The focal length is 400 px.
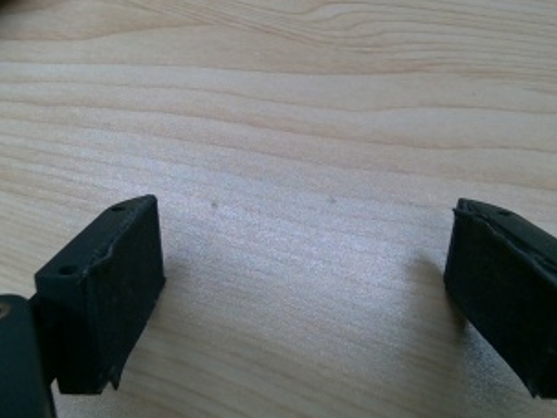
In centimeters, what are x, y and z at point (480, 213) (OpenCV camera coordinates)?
(4.1, 0.1, 8.2)

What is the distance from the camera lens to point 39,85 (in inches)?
5.15

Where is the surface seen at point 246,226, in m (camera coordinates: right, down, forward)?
(-0.009, 0.005, 0.109)

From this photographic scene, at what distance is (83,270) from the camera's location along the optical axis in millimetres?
61

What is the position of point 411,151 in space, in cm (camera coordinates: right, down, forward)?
(4.0, -1.8, 12.2)

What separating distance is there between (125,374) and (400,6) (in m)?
0.156

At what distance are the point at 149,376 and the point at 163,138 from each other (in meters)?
0.068

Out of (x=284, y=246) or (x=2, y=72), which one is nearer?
(x=284, y=246)

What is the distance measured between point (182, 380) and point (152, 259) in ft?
0.097

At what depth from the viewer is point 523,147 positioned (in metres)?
0.124

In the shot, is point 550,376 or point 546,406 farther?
point 546,406

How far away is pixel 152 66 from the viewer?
0.445 ft

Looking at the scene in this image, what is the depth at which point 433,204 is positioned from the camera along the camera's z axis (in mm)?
113

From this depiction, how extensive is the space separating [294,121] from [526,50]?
9.1 centimetres

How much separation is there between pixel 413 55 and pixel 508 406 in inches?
4.36

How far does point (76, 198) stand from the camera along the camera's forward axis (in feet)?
0.366

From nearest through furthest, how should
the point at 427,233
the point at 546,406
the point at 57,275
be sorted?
the point at 57,275 → the point at 546,406 → the point at 427,233

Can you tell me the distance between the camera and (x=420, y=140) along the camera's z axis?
0.406 feet

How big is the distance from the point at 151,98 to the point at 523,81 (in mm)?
125

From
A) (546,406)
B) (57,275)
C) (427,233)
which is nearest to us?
(57,275)

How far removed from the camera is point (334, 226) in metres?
0.110

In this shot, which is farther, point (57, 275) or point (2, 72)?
point (2, 72)

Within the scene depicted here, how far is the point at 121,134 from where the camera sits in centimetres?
12.2
